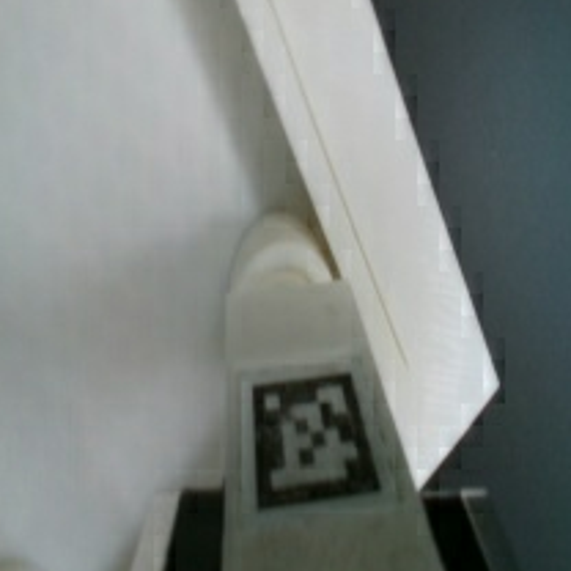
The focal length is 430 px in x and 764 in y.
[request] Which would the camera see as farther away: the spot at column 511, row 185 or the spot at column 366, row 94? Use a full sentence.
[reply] In this photo, of the spot at column 511, row 185 and the spot at column 366, row 94, the more distant one is the spot at column 511, row 185.
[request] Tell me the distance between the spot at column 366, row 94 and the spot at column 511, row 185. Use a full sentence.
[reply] The vector from the spot at column 366, row 94 to the spot at column 511, row 185 has a length of 0.067 m.
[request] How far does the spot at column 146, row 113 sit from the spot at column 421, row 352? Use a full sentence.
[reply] Taking depth into account, the spot at column 421, row 352 and the spot at column 146, row 113 are 0.090 m apart.
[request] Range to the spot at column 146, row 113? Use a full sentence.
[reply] The camera's distance to the spot at column 146, row 113 comes out to 0.132 m.
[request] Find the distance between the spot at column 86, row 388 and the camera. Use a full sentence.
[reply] The spot at column 86, row 388 lies at roughly 0.142 m from the camera.
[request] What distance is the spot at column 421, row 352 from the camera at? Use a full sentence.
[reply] The distance between the lens and the spot at column 421, row 352 is 0.122 m.
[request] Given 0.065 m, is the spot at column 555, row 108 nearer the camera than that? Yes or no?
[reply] No.
